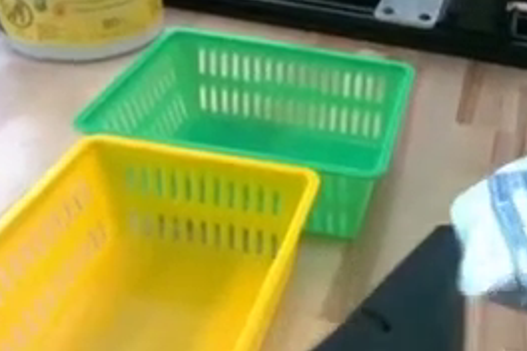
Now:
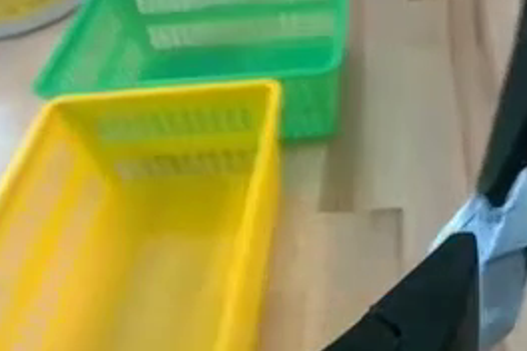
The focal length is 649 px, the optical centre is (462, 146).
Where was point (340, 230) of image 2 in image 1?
hidden
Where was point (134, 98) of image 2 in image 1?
[172, 154]
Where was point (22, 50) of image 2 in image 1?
[72, 79]
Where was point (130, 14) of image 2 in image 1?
[188, 71]
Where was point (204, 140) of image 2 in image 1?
[226, 213]
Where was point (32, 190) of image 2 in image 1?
[41, 222]
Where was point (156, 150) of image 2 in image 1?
[175, 211]
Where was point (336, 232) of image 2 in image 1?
hidden
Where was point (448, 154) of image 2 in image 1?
hidden
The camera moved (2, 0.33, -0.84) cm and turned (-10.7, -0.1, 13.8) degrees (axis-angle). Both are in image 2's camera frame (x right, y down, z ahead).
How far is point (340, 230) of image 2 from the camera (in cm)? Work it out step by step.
In image 1: hidden, so can't triangulate
Depth by eye ≈ 31.8 cm
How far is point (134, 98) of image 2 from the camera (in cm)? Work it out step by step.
In image 1: (172, 154)
Lens distortion: small
Corrected for the turn = (172, 154) rotated by (10.7, 0.1, -13.8) degrees = (168, 103)
Disparity in x = 168 − 134 = 34 px
Pixels from centre = 168 − 462 = -294 px
Depth = (focal length × move right − pixels from centre × move ahead) / disparity = (649 × 2 − (-294) × (-0.84)) / 34 = (1298 − 246.96) / 34 = 1051.04 / 34 = 30.9 cm
